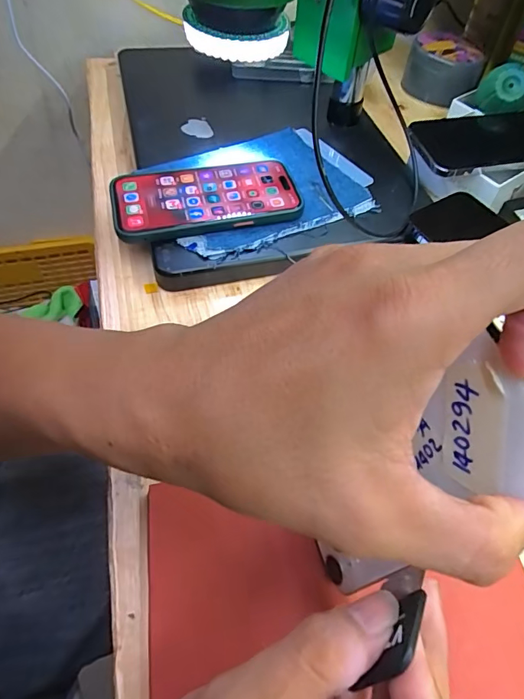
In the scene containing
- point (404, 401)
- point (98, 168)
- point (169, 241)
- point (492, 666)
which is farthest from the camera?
point (98, 168)

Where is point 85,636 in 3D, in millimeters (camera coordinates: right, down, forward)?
(-130, 214, 367)

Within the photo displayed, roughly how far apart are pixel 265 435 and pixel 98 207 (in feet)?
1.125

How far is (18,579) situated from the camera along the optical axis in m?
0.354

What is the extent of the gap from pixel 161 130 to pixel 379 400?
40.7 cm

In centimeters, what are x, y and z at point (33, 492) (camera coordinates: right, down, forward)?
(-17.9, 11.1, 38.0)

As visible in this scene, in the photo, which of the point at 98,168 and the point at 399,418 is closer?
the point at 399,418

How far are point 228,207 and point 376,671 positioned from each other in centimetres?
30.0

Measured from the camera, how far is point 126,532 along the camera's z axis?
0.254 m

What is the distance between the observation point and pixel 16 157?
0.684 meters

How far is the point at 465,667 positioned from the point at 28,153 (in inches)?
31.35

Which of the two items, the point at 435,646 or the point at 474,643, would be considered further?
the point at 474,643

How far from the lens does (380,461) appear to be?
113 millimetres

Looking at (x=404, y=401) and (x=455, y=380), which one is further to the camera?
(x=455, y=380)

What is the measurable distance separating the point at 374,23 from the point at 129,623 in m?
0.428

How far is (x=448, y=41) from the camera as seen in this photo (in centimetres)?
47.6

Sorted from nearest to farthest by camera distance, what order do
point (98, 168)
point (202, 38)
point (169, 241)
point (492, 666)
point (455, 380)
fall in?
point (455, 380) < point (492, 666) < point (202, 38) < point (169, 241) < point (98, 168)

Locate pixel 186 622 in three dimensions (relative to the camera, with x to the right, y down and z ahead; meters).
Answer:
(-0.034, 0.127, 0.224)

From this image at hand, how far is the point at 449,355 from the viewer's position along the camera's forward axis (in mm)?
103

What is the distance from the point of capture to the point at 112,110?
469mm

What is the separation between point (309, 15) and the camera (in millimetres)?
336

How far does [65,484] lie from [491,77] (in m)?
0.540

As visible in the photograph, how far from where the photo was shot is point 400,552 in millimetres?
113
